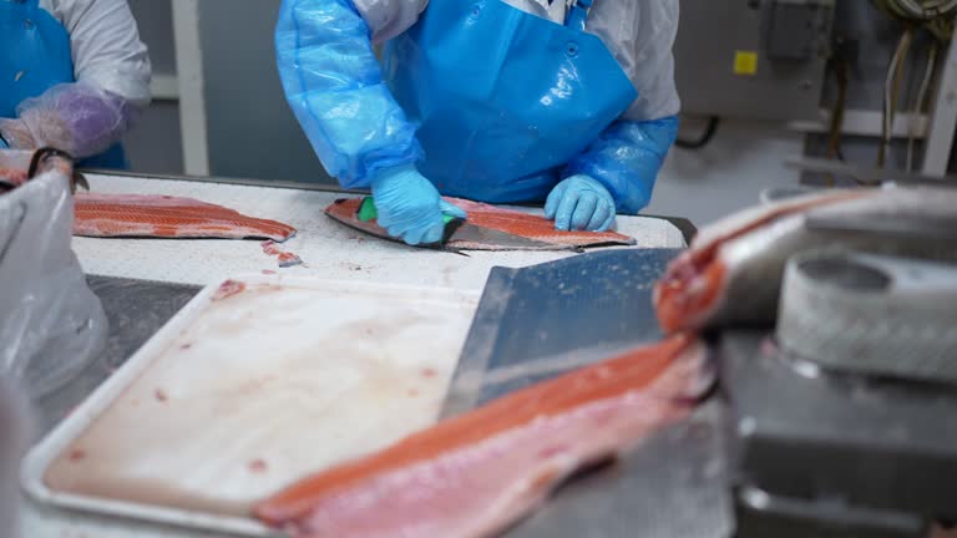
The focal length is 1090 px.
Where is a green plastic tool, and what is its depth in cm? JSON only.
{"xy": [374, 212], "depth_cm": 177.8}
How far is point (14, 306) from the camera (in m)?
1.255
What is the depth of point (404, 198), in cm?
167.2
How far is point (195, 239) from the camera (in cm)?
167.4
